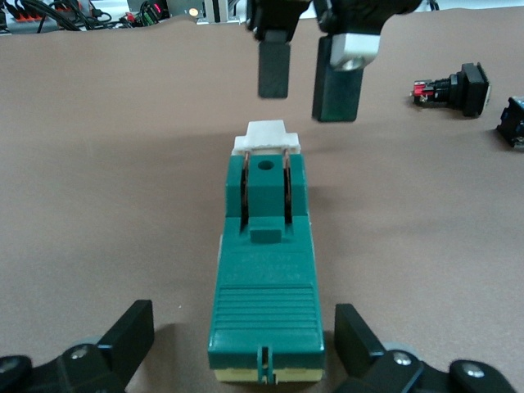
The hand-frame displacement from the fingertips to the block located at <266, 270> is 1.1 cm to the right, 3.5 cm up and 2.6 cm back.
